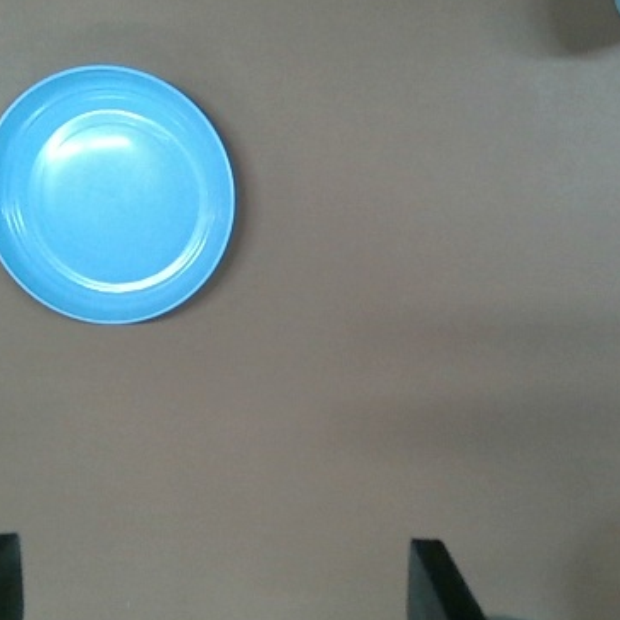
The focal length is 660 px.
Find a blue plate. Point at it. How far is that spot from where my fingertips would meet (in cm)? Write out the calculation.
Where the fingertips would meet: at (221, 554), depth ≈ 16.4 cm
Blue plate: at (108, 191), depth ≈ 53.2 cm
Forward = object depth - fingertip depth = 53.2 - 16.4 = 36.8 cm
Right of the fingertips ≈ -11.6 cm
Down from the fingertips ≈ -15.9 cm
Distance = √(forward² + right² + down²) = √(36.8² + (-11.6)² + (-15.9)²) = 41.7 cm
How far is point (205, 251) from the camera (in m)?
0.53
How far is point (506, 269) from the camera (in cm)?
54.4
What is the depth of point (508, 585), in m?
0.60
